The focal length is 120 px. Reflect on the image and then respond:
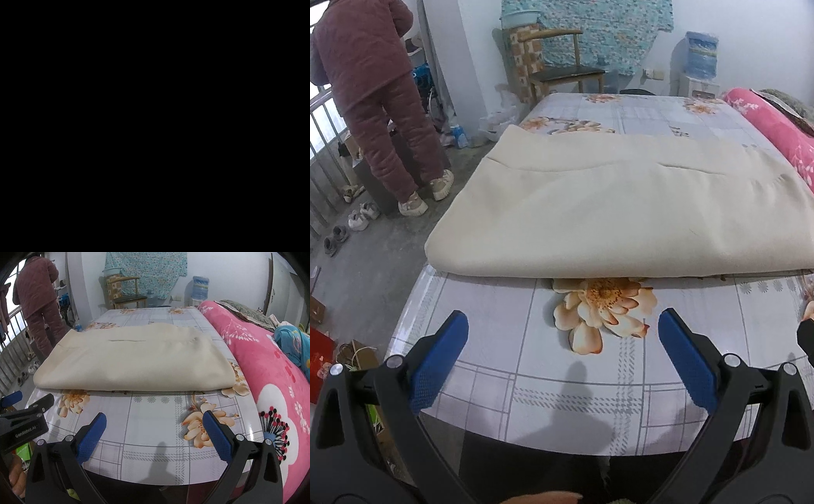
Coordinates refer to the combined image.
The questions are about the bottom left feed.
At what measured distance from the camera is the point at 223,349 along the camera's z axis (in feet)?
0.970

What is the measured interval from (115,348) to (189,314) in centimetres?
44.8

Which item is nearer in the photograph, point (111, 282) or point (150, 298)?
point (111, 282)

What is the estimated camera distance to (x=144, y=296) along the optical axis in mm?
1222

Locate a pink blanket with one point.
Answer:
(271, 368)

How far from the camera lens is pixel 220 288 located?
1.261m

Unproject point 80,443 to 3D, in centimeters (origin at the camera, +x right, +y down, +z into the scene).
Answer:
(-5.1, 4.4, 6.3)

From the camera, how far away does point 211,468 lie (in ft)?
0.411

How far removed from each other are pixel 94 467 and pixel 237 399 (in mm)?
277

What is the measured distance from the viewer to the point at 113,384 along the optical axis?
20.5 centimetres

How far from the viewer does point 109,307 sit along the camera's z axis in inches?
65.97

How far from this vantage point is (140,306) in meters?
1.565

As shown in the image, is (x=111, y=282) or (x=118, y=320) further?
(x=111, y=282)

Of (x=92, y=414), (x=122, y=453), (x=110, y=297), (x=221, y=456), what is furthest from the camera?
(x=110, y=297)

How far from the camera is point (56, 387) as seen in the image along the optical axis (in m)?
0.219

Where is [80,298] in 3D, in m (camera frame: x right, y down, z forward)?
(-1.069, -1.179, 1.185)

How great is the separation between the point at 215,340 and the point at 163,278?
1792mm

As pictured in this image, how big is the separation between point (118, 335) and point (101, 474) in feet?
1.075
